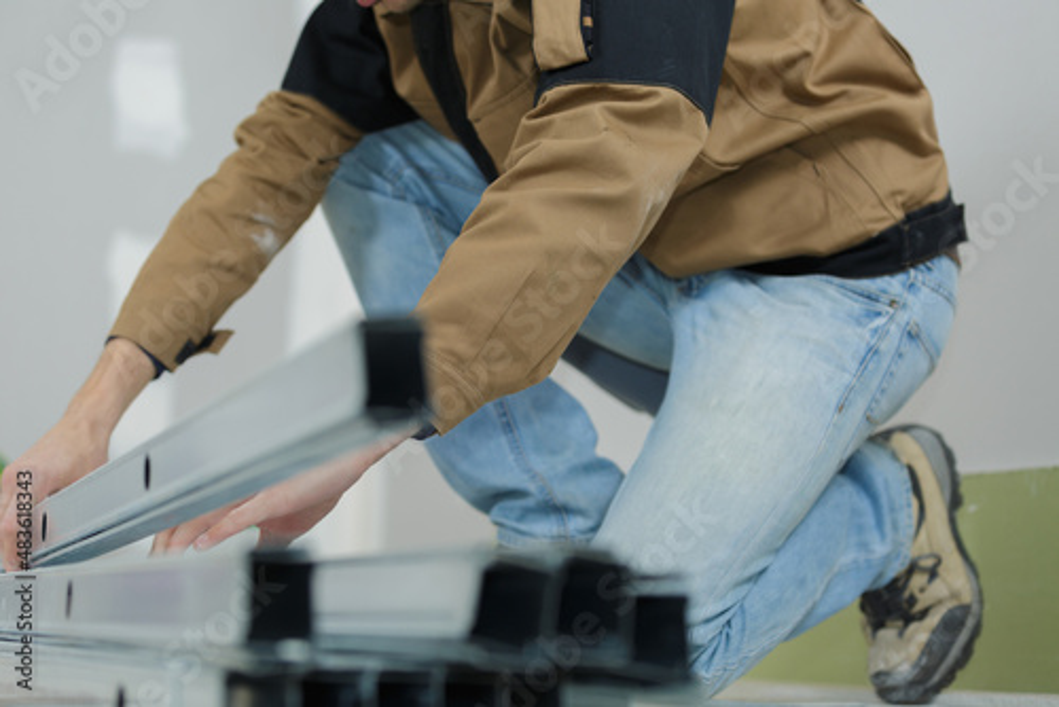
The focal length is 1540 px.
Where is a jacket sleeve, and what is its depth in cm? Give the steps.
Pixel: (553, 238)
Endpoints: (435, 424), (655, 89)
Size in pixels = sqrt((655 - 435)**2 + (424 - 89)**2) = 401 px
True size ~ 40.4 cm
Distance = focal length * true size / size in pixels = 1540 * 40.4 / 401 = 155.2 cm
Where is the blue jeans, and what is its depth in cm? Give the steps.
Pixel: (714, 432)
Endpoints: (325, 208), (909, 538)
Size in pixels = sqrt((909 - 325)**2 + (538 - 208)**2) = 671 px
True size ~ 82.9 cm
Distance = focal length * true size / size in pixels = 1540 * 82.9 / 671 = 190.3 cm
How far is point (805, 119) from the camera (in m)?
1.832
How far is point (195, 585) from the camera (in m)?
1.190
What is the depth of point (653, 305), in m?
2.074
